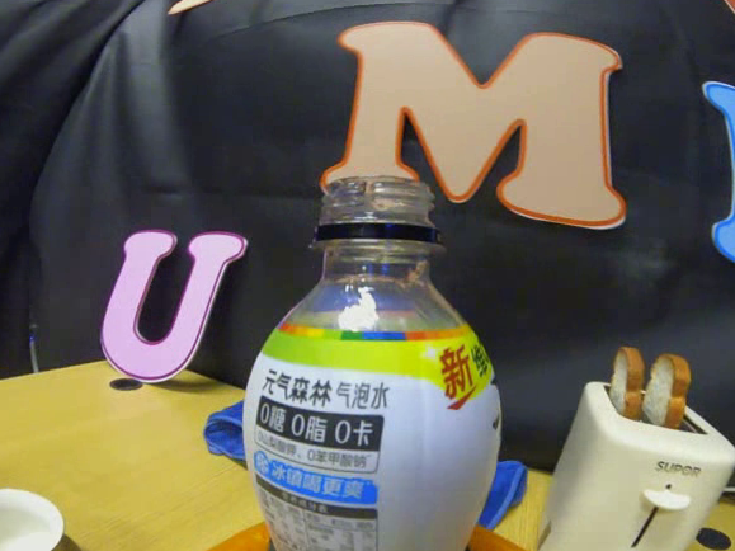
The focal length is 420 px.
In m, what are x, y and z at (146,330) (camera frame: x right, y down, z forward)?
(-0.438, 0.106, 0.715)

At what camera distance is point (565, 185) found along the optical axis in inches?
17.44

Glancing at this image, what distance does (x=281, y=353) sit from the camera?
0.078m

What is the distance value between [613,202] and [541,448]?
0.369 m

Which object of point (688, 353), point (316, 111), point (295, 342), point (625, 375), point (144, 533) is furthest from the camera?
point (316, 111)

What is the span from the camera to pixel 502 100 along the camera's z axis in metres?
0.464

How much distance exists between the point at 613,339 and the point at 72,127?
1.047 meters

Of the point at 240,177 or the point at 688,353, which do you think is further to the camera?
the point at 240,177

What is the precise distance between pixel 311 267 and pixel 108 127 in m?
0.566

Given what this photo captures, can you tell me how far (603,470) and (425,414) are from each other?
251mm

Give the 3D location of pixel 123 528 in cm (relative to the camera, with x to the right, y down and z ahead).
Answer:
(-20.9, 22.5, 22.9)

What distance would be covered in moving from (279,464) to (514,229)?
459 millimetres

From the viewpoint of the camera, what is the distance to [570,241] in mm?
444

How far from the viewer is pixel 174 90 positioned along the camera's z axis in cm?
69.9

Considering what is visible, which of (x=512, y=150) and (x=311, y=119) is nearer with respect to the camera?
(x=512, y=150)

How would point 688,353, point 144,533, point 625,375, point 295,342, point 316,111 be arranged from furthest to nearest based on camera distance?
point 316,111
point 688,353
point 625,375
point 144,533
point 295,342

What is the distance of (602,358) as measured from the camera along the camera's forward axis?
42.9 cm

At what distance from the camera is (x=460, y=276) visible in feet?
1.625

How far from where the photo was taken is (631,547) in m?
0.184

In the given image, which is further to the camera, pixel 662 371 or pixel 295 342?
pixel 662 371

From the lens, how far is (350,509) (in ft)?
0.200

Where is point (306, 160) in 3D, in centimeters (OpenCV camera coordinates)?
(-8.9, -19.6, 58.0)

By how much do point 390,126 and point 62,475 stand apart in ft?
2.004
